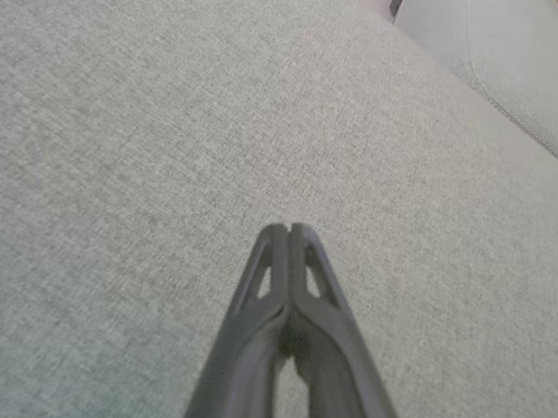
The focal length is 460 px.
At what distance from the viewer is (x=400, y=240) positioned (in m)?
0.200

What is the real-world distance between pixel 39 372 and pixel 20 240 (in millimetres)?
35

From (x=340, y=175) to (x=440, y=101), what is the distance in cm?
14.7

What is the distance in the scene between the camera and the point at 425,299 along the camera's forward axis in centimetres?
18.7

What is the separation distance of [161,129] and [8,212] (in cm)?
5.9

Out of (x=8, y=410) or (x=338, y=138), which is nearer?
(x=8, y=410)

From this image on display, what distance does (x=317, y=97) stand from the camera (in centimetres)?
22.9

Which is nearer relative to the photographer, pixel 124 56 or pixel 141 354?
pixel 141 354

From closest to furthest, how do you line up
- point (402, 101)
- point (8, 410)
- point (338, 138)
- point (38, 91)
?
point (8, 410) < point (38, 91) < point (338, 138) < point (402, 101)

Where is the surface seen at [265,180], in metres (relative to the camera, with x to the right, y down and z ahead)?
(-0.005, -0.011, 0.178)

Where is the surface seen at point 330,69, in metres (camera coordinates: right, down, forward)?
(0.029, -0.077, 0.252)

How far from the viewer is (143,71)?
178 millimetres

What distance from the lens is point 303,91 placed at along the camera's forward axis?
0.739 ft

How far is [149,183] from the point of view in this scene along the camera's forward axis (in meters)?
0.152

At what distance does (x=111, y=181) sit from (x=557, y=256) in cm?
25.2

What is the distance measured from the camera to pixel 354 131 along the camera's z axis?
0.228m

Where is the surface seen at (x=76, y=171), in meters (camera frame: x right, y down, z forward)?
(-0.062, -0.011, 0.141)

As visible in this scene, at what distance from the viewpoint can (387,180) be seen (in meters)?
0.219

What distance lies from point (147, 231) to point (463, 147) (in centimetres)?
21.5

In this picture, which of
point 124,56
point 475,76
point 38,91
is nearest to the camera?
point 38,91

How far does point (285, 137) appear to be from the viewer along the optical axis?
0.198 metres

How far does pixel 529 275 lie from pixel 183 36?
207mm
